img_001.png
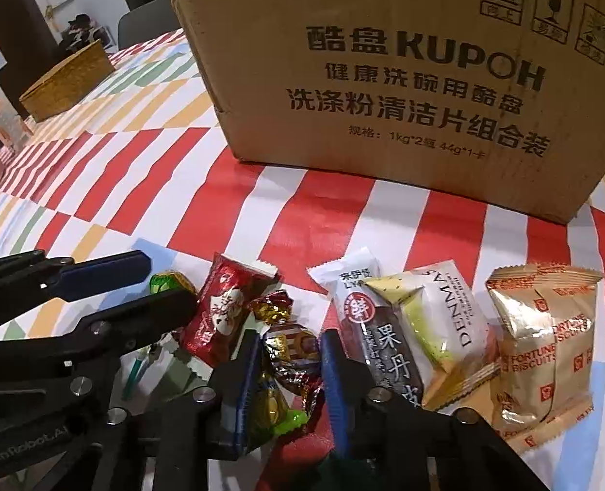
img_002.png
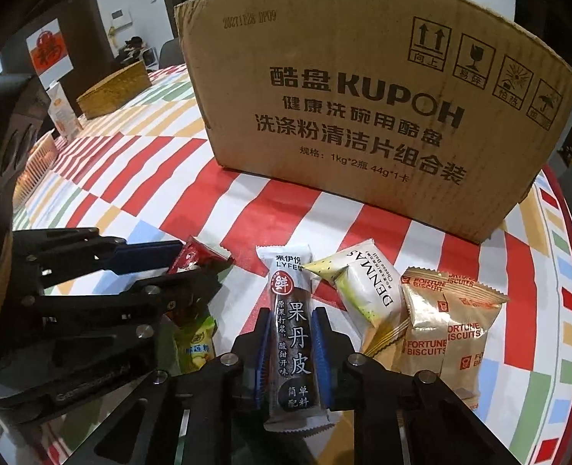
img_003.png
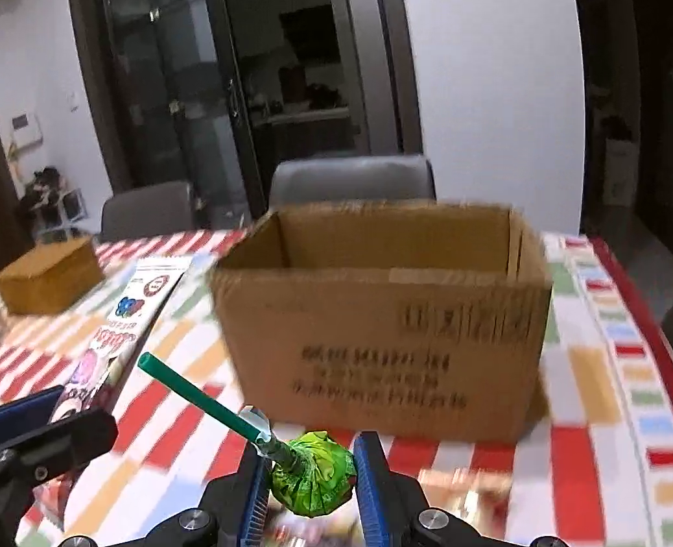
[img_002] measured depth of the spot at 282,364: 93 millimeters
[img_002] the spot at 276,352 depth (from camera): 98 millimeters
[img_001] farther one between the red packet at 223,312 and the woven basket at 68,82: the woven basket
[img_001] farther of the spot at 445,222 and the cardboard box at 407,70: the spot at 445,222
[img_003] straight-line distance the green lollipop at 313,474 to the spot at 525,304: 170 millimeters
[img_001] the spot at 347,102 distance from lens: 133 millimeters
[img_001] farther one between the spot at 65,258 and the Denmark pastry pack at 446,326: the spot at 65,258
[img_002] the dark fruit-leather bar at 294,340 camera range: 101 millimeters
